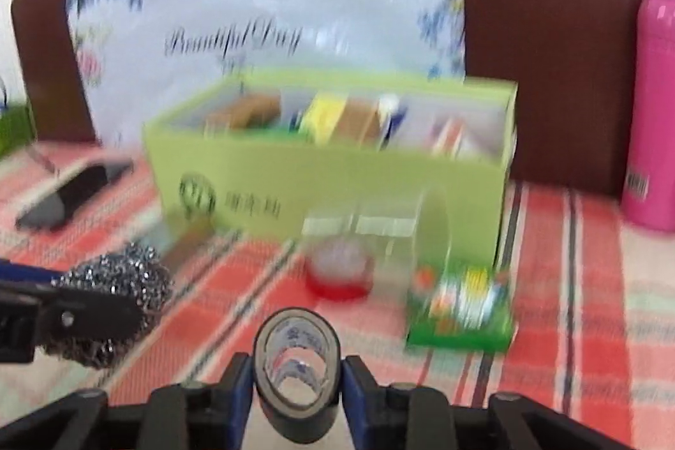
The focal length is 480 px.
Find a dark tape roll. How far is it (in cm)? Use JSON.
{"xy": [288, 330], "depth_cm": 14.2}
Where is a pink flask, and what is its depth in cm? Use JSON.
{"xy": [670, 22], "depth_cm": 23.9}
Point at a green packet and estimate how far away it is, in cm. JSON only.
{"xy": [458, 307], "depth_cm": 26.4}
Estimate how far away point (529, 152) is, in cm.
39.4
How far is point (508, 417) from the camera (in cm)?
8.0
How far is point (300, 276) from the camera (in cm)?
32.9
